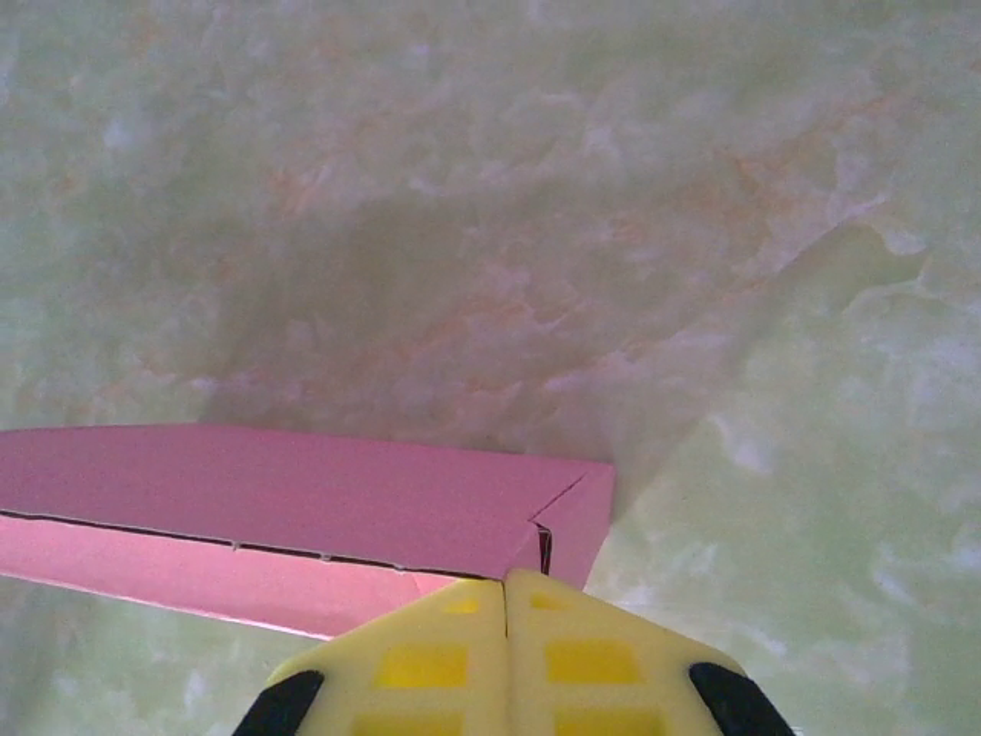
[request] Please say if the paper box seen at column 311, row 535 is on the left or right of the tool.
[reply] left
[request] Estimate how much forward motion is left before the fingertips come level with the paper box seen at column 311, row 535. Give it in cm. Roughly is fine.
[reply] 3 centimetres
